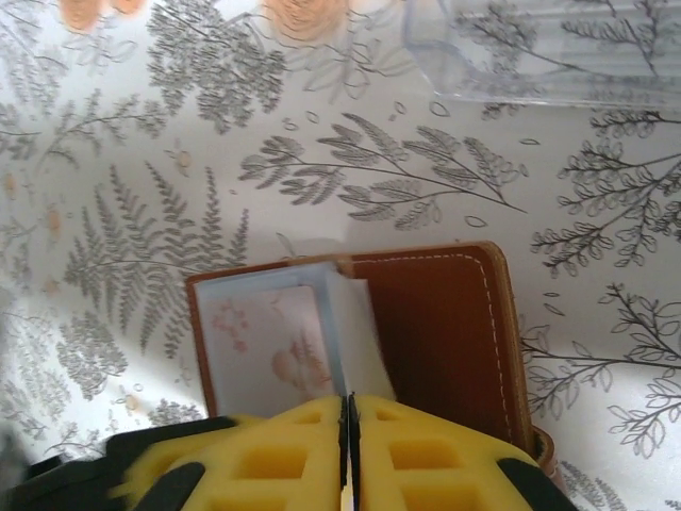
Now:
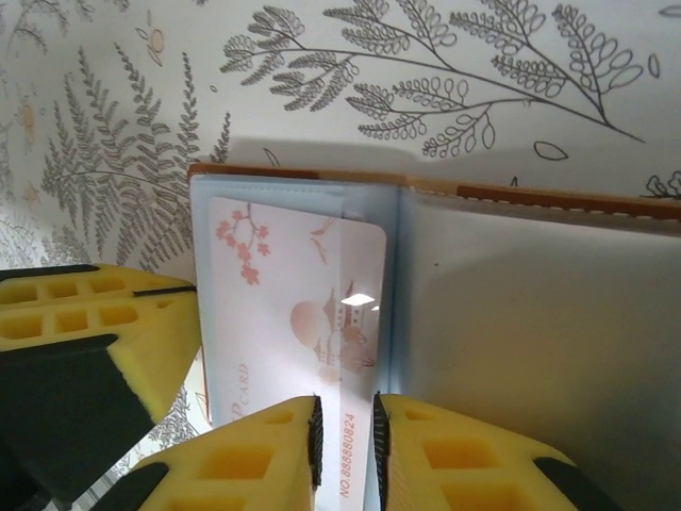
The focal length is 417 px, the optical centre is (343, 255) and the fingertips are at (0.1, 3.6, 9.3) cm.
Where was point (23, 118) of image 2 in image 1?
[49, 222]
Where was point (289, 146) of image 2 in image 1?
[297, 229]
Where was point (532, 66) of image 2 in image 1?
[457, 171]
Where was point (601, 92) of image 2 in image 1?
[499, 185]
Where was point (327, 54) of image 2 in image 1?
[321, 167]
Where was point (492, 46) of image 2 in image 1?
[431, 160]
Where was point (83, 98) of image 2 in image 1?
[112, 203]
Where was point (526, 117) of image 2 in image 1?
[458, 202]
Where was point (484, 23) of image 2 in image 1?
[424, 147]
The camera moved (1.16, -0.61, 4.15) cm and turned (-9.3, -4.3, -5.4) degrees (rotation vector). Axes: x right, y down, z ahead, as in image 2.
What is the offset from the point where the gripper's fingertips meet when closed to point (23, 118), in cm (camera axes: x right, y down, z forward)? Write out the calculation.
Match in image 1: (49, 222)
Lens distortion: small
With the camera's turn undone = (49, 222) rotated by (9.3, 4.3, 5.4) degrees = (93, 130)
Disparity in x = 93 - 23 = 70 px
Pixels from centre = 93 - 343 = -250 px
Depth = (focal length · move right - pixels from centre · move ahead) / disparity = (417 · 1.16 - (-250) · 4.15) / 70 = (483.72 - (-1037.5)) / 70 = 1521.22 / 70 = 21.7 cm
Right of the camera ≈ -16.9 cm
Down from the camera ≈ -7.2 cm
From the fingertips = (right, down, depth) - fingertips = (-16.9, -7.2, 21.7) - (0.1, 3.6, 9.3) = (-17.0, -10.8, 12.4) cm
Between the fingers? no
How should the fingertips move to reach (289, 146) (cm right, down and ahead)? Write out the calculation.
Match in image 1: (297, 229)
Lens distortion: small
With the camera's turn undone = (297, 229) rotated by (9.3, 4.3, 5.4) degrees = (334, 157)
Disparity in x = 334 - 289 = 45 px
Pixels from centre = 334 - 343 = -9 px
Depth = (focal length · move right - pixels from centre · move ahead) / disparity = (417 · 1.16 - (-9) · 4.15) / 45 = (483.72 - (-37.35)) / 45 = 521.07 / 45 = 11.6 cm
Right of the camera = (x - centre x) · depth / focal length = (289 - 343) · 11.6 / 417 = -1.5 cm
Down from the camera = (y - centre y) · depth / focal length = (146 - 255) · 11.6 / 417 = -3.0 cm
From the fingertips = (right, down, depth) - fingertips = (-1.5, -3.0, 11.6) - (0.1, 3.6, 9.3) = (-1.6, -6.6, 2.3) cm
Between the fingers? no
